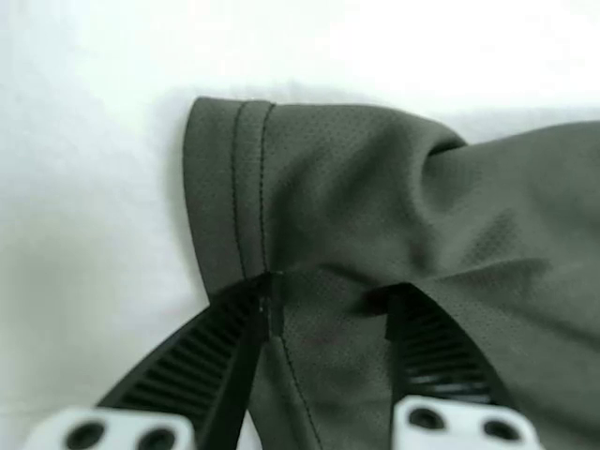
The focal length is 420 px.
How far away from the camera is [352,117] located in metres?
0.11

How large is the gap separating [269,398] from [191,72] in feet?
0.33

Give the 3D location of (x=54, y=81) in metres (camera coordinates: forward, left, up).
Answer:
(0.109, 0.063, 0.037)

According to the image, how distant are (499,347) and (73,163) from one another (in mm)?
138

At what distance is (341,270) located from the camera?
12.1 centimetres

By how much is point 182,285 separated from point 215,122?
0.05m

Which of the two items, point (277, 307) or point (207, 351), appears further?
point (277, 307)

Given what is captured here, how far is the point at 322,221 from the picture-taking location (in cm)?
11.3

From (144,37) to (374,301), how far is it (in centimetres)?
9.5

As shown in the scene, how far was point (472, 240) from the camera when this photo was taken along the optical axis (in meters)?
0.11

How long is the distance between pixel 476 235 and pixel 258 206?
5.9 centimetres

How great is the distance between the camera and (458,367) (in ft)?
0.28

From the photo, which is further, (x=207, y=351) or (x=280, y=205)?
(x=280, y=205)

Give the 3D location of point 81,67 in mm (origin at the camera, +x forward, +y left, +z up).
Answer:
(108, 56, 40)

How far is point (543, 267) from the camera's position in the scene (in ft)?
0.39

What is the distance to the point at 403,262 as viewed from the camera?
0.12 meters

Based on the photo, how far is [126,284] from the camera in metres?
0.13

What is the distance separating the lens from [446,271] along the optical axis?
11.8 centimetres

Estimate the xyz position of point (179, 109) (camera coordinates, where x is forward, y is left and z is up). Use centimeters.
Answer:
(11.5, 3.3, 3.1)

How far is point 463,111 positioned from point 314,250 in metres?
0.06

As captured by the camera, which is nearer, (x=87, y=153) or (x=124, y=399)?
(x=124, y=399)
